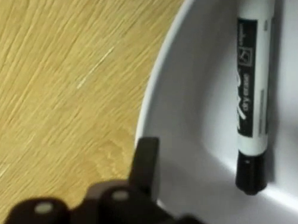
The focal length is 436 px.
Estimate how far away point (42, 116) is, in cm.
30.7
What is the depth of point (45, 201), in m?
0.109
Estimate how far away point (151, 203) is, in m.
0.113
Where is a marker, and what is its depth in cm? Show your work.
Position in the image: (255, 79)
Opposite edges: (237, 87), (269, 88)
Span in pixels = √((269 - 237)² + (88 - 87)²) = 32 px
Real span ≈ 1.7 cm
Depth = focal length × real span / span in pixels = 436 × 1.7 / 32 = 23.2 cm
